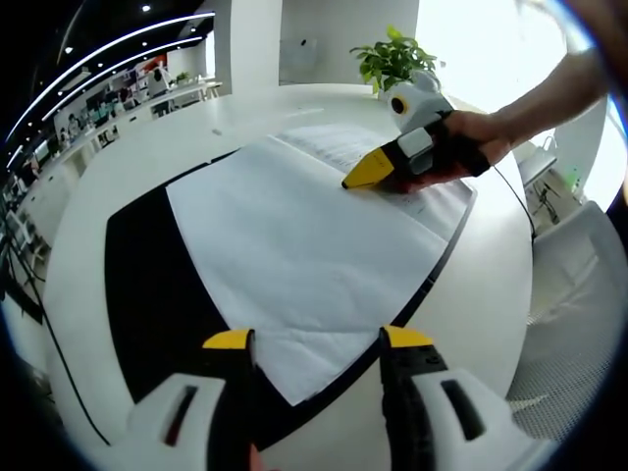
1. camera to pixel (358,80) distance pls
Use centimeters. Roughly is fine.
212
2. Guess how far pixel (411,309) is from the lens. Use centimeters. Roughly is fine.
14
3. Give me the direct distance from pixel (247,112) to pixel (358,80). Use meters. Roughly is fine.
2.48
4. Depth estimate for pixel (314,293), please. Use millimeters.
141
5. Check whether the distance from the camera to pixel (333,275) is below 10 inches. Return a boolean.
True
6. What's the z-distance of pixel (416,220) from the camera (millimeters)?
192
